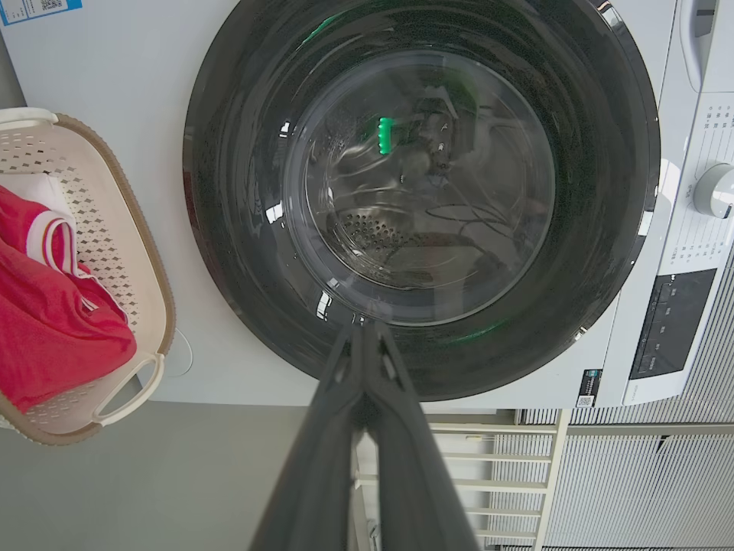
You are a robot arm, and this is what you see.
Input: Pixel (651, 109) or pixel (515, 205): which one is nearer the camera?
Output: pixel (651, 109)
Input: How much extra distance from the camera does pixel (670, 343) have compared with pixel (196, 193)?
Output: 2.5 inches
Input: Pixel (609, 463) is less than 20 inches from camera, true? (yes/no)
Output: no
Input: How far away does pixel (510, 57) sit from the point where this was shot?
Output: 12.5 inches
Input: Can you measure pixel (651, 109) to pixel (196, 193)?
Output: 16.5 inches
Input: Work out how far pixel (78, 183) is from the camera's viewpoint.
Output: 15.5 inches
